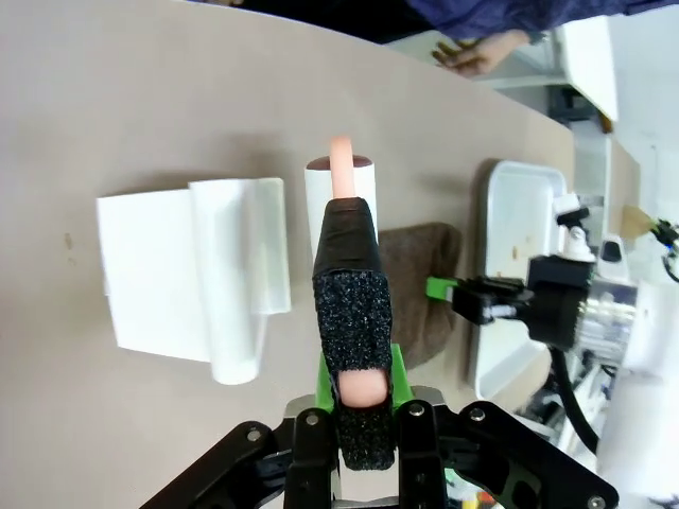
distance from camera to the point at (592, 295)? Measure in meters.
around 0.282 meters

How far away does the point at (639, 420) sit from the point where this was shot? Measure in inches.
around 9.4 inches

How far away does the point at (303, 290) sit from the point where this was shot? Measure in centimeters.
around 32.9 centimeters

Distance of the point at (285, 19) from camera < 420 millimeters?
yes

